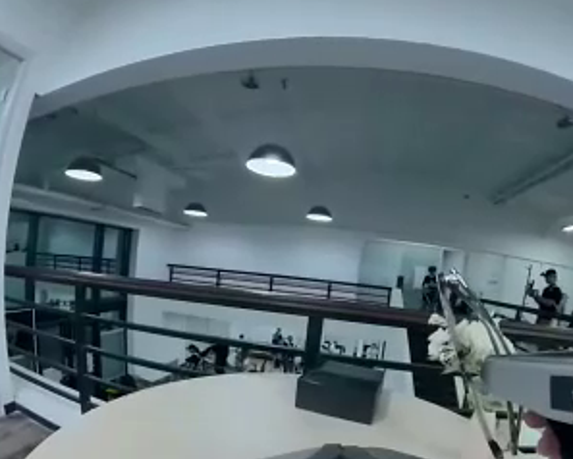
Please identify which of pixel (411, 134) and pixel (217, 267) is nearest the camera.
pixel (411, 134)
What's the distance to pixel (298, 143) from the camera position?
498 cm
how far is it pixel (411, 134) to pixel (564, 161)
242 cm
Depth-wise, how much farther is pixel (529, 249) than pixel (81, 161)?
189 cm
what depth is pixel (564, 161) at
334 cm
